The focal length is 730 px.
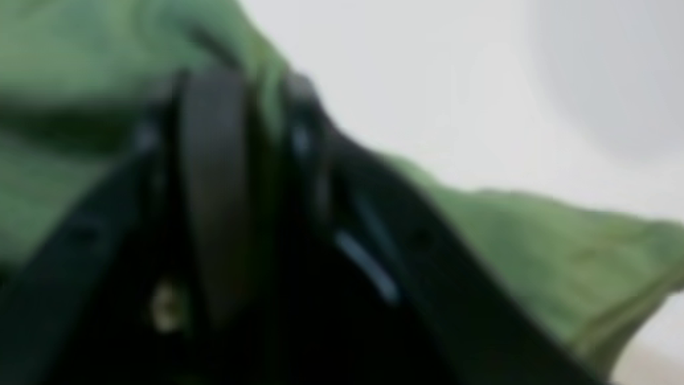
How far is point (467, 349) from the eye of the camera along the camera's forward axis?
0.069 meters

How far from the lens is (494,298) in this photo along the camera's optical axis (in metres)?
0.076

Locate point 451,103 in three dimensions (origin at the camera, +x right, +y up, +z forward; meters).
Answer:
(0.033, 0.027, 0.228)

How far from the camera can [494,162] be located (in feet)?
0.730

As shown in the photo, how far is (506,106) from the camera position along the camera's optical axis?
0.231 meters

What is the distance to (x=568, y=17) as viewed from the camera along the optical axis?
0.810 ft

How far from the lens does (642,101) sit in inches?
9.35

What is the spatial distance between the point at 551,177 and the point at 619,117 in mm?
33

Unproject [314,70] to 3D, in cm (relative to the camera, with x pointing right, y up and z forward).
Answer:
(-0.9, 3.8, 22.6)

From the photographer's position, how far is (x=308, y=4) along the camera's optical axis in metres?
0.237

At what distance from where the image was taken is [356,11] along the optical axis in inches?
9.35

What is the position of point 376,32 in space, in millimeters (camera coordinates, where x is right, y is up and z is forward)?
(10, 52, 236)

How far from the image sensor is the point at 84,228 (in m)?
0.085

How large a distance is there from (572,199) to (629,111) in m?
0.037

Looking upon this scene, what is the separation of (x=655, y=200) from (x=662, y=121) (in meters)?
0.028
